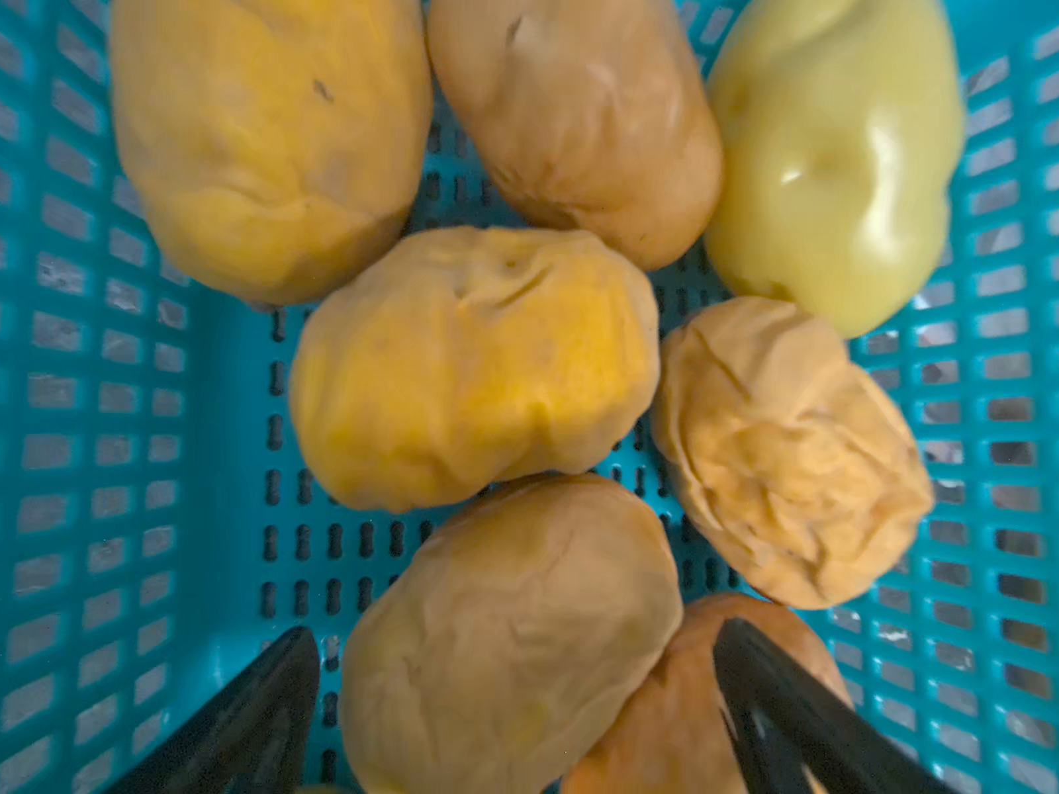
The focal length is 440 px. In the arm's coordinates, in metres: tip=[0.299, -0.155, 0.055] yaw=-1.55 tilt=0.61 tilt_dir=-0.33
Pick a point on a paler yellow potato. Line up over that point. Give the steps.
Paler yellow potato: at (474, 370)
Spot straight below the gripper: (512, 652)
Gap right in the image ≈ -0.011 m
Gap up in the image ≈ 0.053 m
Image right, in the arm's axes = (cos(yaw), sin(yaw)) = (cos(-1.55), sin(-1.55)) = (0.021, -1.000)
Image up, in the arm's axes = (-sin(yaw), cos(yaw)) = (1.000, 0.021)
Move = gap right × image right + gap up × image up = -0.011 × (0.021, -1.000) + 0.053 × (1.000, 0.021) = (0.053, 0.012) m
New position = tip + move = (0.299, -0.155) + (0.053, 0.012) = (0.352, -0.143) m
Distance to move = √(0.053² + 0.012²) = 0.054 m
Lined up before the move (within 0.02 m)? 0.054 ≥ 0.02, so no
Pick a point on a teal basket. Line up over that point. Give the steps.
Teal basket: at (116, 533)
Spot straight below the gripper: (512, 652)
Gap right in the image ≈ -0.086 m
Gap up in the image ≈ 0.024 m
Image right, in the arm's axes = (cos(yaw), sin(yaw)) = (cos(-1.55), sin(-1.55)) = (0.021, -1.000)
Image up, in the arm's axes = (-sin(yaw), cos(yaw)) = (1.000, 0.021)
Move = gap right × image right + gap up × image up = -0.086 × (0.021, -1.000) + 0.024 × (1.000, 0.021) = (0.022, 0.087) m
New position = tip + move = (0.299, -0.155) + (0.022, 0.087) = (0.321, -0.068) m
Distance to move = √(0.022² + 0.087²) = 0.090 m
Lined up before the move (within 0.02 m)? 0.090 ≥ 0.02, so no
